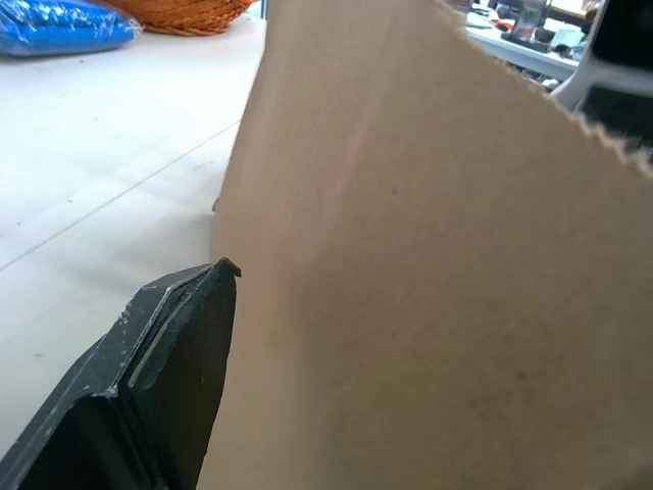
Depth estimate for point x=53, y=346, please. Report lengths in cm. Maybe 16.4 centimetres.
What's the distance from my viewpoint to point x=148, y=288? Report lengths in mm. Point x=148, y=288 sits about 76 millimetres away.
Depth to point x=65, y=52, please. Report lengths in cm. I'd say 38.9 centimetres.
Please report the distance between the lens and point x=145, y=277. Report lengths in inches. It's 8.0 inches away.
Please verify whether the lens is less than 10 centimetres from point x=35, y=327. Nope.
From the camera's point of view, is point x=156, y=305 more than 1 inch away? Yep.
